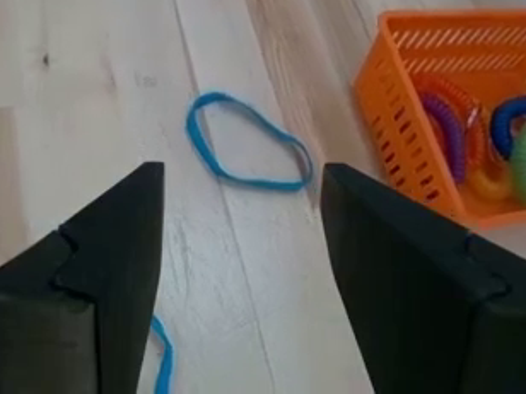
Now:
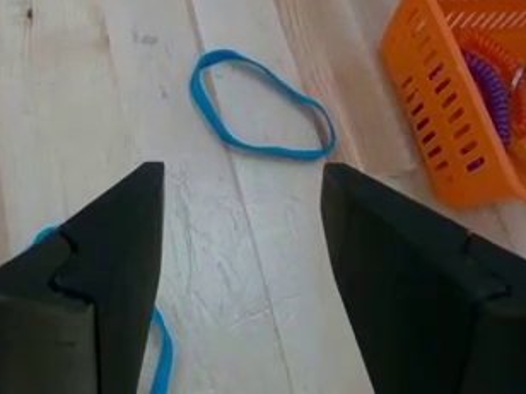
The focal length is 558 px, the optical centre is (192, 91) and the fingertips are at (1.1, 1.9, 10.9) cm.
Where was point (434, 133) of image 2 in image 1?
[399, 167]
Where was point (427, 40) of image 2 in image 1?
[393, 85]
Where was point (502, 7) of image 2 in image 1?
[461, 53]
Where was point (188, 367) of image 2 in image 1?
[186, 374]
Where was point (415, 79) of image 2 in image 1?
[383, 118]
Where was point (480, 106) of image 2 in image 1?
[434, 145]
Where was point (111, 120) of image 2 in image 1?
[117, 154]
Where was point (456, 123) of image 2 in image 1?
[418, 158]
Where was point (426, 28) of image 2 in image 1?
[391, 75]
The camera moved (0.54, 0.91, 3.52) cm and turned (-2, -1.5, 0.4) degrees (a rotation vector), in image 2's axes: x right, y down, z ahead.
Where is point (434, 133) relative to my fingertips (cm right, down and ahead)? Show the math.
In image 1: (399, 167)
Lens distortion: small
With the camera's turn undone = (399, 167) rotated by (2, 1.5, -0.4) degrees = (415, 146)
Shift in x = 415 − 434 = -19 px
Pixels from centre = 415 − 192 = 223 px
Depth = (focal length × move right − pixels from centre × move ahead) / shift = (558 × 0.54 − 223 × 3.52) / (-19) = (301.32 − 784.96) / (-19) = -483.64 / (-19) = 25.5 cm
Right of the camera = (x − centre x) × depth / focal length = (434 − 192) × 25.5 / 558 = 11.1 cm
Down from the camera = (y − centre y) × depth / focal length = (133 − 91) × 25.5 / 558 = 1.9 cm
Offset = (right, down, depth) − fingertips = (11.1, 1.9, 25.5) − (1.1, 1.9, 10.9) = (10.0, 0.0, 14.6) cm
If I closed now, would that point be between the fingertips? no
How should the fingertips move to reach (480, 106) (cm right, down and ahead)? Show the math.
In image 1: (434, 145)
Lens distortion: small
With the camera's turn undone = (434, 145) rotated by (2, 1.5, -0.4) degrees = (451, 124)
Shift in x = 451 − 480 = -29 px
Pixels from centre = 451 − 192 = 259 px
Depth = (focal length × move right − pixels from centre × move ahead) / shift = (558 × 0.54 − 259 × 3.52) / (-29) = (301.32 − 911.68) / (-29) = -610.36 / (-29) = 21.0 cm
Right of the camera = (x − centre x) × depth / focal length = (480 − 192) × 21.0 / 558 = 10.8 cm
Down from the camera = (y − centre y) × depth / focal length = (106 − 91) × 21.0 / 558 = 0.6 cm
Offset = (right, down, depth) − fingertips = (10.8, 0.6, 21.0) − (1.1, 1.9, 10.9) = (9.7, -1.3, 10.1) cm
If I closed now, would that point be between the fingertips? no
